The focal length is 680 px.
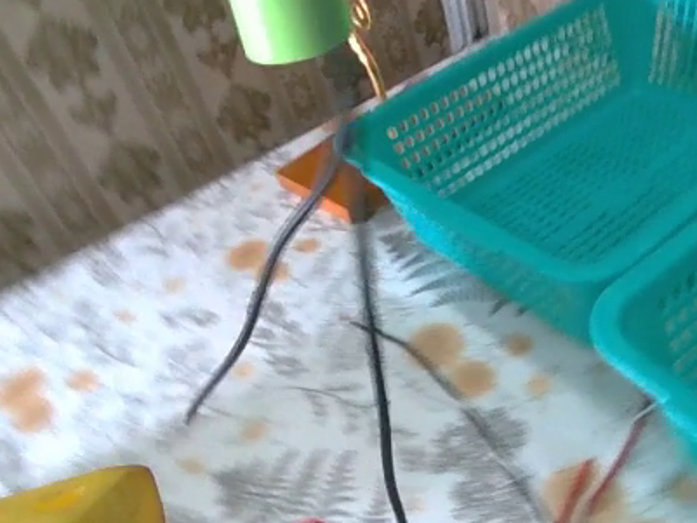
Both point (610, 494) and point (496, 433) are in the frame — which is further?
point (496, 433)

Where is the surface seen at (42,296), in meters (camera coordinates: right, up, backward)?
(-0.275, -0.031, -0.652)

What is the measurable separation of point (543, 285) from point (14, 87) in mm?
546

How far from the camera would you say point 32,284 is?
2.209 ft

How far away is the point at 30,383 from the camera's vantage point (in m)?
0.562

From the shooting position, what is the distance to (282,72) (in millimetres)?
797

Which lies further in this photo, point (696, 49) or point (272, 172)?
point (272, 172)

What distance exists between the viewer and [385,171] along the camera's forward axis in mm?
450

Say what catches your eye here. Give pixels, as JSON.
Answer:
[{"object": "black cable", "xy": [388, 430]}]

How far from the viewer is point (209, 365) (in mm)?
516

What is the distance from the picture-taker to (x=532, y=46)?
0.564 meters

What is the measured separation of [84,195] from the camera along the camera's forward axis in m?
0.750

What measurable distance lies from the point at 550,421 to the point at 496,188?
237 millimetres

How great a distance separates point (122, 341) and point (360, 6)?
13.36 inches

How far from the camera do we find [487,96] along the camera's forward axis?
55.6 cm

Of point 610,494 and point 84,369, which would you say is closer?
point 610,494

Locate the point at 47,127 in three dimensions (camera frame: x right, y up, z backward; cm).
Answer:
(-29.4, 13.3, -70.3)

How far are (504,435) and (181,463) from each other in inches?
8.21
